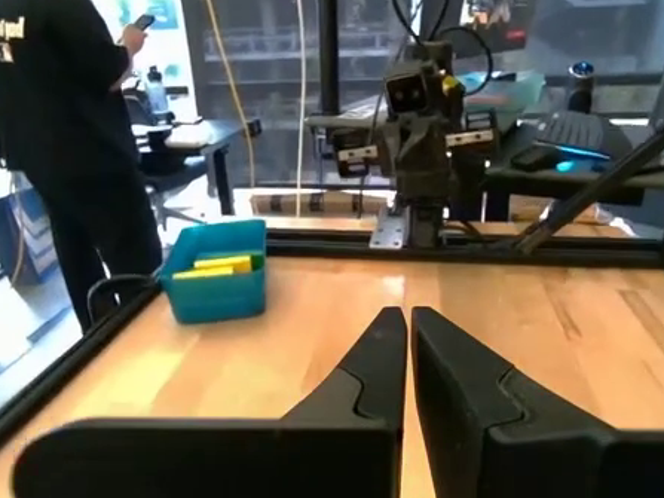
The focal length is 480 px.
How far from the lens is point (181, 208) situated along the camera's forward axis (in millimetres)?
3148

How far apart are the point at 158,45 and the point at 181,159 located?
1184mm

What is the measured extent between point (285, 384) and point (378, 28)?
2870mm

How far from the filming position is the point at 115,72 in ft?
4.15

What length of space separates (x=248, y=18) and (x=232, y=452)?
3.61 meters

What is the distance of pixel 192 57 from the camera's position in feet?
11.20

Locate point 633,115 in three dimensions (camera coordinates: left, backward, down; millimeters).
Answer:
(-2080, -3204, -923)

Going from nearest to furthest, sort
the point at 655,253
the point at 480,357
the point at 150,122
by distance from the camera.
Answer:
1. the point at 480,357
2. the point at 655,253
3. the point at 150,122

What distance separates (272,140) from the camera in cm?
349.3

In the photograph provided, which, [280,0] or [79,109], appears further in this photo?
[280,0]

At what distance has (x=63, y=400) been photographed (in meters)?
0.48

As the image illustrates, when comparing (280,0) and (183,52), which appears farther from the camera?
(183,52)

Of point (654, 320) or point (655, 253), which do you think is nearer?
point (654, 320)

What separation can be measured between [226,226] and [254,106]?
9.544ft

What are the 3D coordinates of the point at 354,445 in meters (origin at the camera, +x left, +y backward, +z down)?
(-0.002, -0.034, 0.014)

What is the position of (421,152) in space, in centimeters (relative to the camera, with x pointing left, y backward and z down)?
(-9.1, -48.8, -9.9)

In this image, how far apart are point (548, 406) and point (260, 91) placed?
356.6cm

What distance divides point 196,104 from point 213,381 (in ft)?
11.06

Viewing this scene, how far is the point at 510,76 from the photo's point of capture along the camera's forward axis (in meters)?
1.12

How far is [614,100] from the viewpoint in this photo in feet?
10.46

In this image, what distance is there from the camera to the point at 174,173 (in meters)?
2.86

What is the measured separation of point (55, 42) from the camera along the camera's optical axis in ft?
3.88

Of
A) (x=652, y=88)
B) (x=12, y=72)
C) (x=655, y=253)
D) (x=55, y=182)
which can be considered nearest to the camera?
(x=655, y=253)
